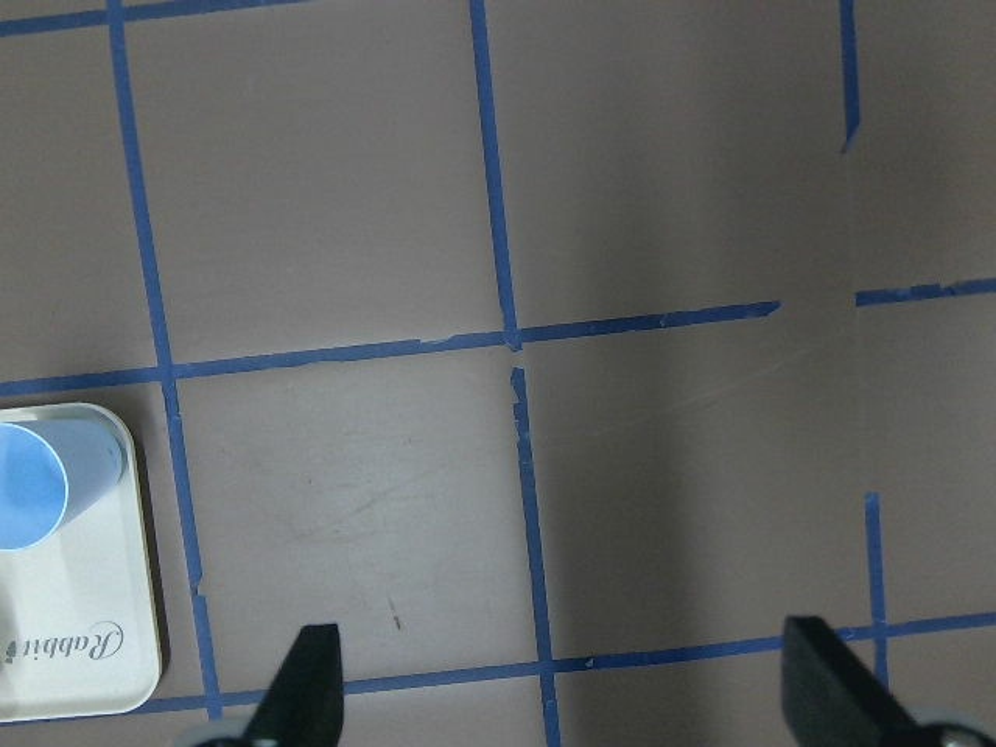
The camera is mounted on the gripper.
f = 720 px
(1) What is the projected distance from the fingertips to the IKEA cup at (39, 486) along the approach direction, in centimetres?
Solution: 29.5 centimetres more.
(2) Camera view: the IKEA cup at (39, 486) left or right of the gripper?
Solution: Looks like left.
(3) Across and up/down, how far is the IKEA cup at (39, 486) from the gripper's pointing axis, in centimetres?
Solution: Move the gripper 31.1 centimetres to the left and 4.7 centimetres down.
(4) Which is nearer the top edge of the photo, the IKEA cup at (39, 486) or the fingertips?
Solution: The IKEA cup at (39, 486) is closer to the top edge than the fingertips.
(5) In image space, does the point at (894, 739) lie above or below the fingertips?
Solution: The point at (894, 739) appears below the fingertips in the photo.
